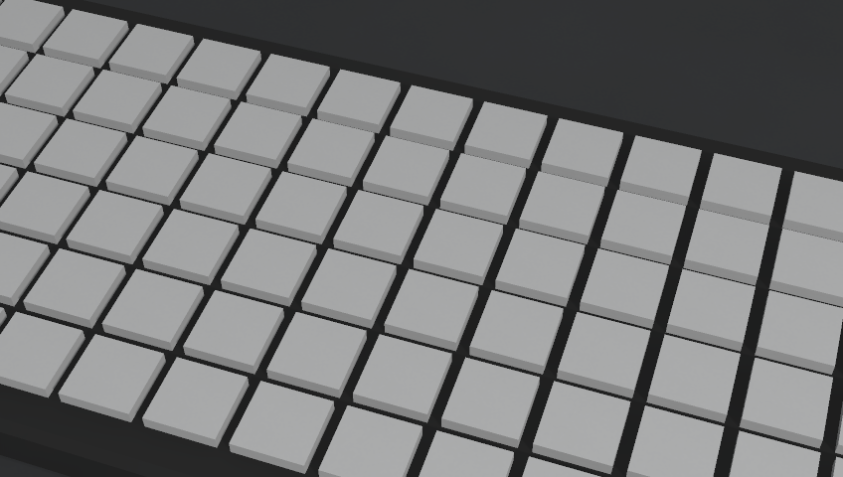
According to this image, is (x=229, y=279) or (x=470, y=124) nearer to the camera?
(x=229, y=279)

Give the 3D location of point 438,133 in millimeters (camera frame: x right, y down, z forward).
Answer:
(4, -25, 322)

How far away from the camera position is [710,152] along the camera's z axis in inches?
12.65

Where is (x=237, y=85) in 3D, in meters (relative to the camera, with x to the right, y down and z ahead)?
(-0.046, -0.038, 0.334)

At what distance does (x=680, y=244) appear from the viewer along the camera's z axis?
0.302 meters

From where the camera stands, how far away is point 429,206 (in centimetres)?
31.0

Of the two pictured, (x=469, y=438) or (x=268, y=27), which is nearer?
(x=469, y=438)

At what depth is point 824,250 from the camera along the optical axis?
0.296 meters

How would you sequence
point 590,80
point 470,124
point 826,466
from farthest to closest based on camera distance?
point 590,80 → point 470,124 → point 826,466

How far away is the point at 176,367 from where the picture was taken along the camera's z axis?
0.276m

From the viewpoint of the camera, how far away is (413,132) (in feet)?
1.057

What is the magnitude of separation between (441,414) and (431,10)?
14.8 centimetres

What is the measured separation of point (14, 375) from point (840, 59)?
0.231 meters

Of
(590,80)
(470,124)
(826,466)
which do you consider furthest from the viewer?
(590,80)

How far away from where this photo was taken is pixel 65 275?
0.293 metres

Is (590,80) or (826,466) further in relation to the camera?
(590,80)

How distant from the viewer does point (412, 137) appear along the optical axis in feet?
1.061

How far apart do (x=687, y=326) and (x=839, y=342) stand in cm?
3.3

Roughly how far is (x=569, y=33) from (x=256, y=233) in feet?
0.394

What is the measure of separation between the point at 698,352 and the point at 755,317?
19mm

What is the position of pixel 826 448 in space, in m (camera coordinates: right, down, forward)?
(0.081, 0.042, 0.266)

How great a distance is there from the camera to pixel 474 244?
29.8 centimetres
